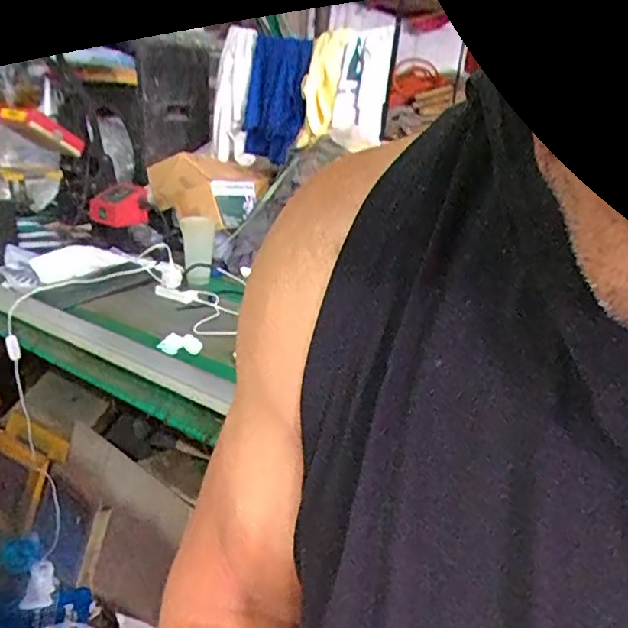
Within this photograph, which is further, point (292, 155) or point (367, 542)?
point (292, 155)

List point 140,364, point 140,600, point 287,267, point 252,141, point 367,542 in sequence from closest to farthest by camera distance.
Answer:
point 367,542 < point 287,267 < point 140,364 < point 140,600 < point 252,141

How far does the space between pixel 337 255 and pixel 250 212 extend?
156.5 cm

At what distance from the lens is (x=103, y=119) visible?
2.013 m

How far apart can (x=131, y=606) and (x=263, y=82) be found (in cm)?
158.8

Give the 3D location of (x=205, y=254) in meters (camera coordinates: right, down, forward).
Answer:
(-0.302, -0.165, 1.585)

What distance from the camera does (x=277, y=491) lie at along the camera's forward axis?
0.875 feet

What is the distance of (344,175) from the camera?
24.5 centimetres

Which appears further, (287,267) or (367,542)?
(287,267)

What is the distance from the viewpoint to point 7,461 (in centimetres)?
168.8

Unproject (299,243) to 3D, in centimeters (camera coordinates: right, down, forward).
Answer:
(-0.6, -3.0, 24.4)

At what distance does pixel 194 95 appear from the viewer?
2.169 meters

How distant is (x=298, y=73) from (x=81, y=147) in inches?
26.75

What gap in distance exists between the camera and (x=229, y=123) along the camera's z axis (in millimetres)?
1949

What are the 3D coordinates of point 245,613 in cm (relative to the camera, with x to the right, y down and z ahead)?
(-3.9, 17.2, 32.6)

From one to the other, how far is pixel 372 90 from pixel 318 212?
1.468m

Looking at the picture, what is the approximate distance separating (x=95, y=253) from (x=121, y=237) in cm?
28.9

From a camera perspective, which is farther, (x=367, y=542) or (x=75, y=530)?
(x=75, y=530)

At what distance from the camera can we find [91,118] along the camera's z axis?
1929mm

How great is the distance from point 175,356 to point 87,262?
0.520 m

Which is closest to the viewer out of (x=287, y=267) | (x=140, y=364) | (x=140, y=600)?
(x=287, y=267)

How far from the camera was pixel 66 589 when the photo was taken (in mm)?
1568

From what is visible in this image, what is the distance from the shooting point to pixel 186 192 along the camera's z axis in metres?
1.790
